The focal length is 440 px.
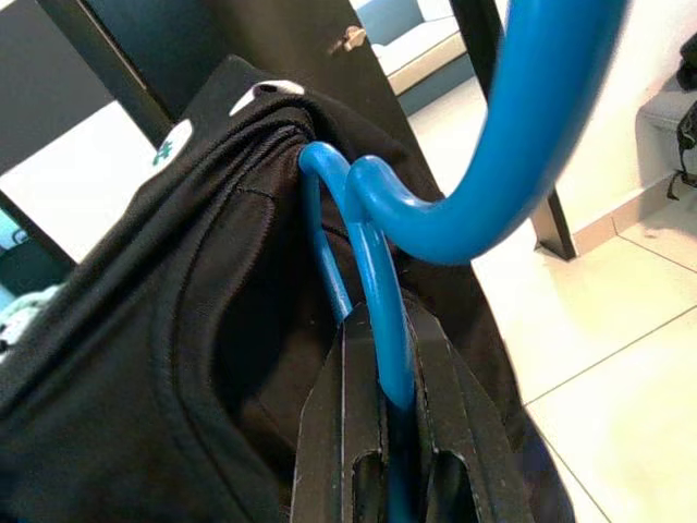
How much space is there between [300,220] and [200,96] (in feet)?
0.314

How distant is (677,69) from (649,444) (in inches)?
33.99

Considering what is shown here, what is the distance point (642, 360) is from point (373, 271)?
43.22 inches

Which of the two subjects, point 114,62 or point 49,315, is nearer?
point 49,315

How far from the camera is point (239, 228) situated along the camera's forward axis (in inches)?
4.04

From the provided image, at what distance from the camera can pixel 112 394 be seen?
0.343 feet

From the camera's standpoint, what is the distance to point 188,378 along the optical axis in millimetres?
103

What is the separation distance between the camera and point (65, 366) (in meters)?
0.105

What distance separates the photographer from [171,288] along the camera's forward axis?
99mm

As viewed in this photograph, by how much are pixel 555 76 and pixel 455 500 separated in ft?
0.194

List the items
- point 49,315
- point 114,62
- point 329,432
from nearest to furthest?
point 329,432 < point 49,315 < point 114,62

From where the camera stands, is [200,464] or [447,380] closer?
[447,380]

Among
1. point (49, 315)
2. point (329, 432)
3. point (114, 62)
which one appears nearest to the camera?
point (329, 432)

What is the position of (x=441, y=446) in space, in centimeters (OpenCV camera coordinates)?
(1.4, 2.8, 6.4)

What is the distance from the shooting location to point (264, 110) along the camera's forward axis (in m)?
0.110

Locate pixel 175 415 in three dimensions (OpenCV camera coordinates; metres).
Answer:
(-0.040, 0.037, 0.103)

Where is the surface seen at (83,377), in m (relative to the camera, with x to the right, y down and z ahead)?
(-0.063, 0.029, 0.105)

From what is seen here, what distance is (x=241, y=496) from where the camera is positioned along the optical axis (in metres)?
0.105

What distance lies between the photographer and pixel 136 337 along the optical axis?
107mm

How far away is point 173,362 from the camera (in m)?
0.104

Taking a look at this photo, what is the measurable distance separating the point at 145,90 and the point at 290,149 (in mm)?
1012

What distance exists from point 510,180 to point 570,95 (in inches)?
0.48

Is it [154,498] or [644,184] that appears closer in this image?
[154,498]
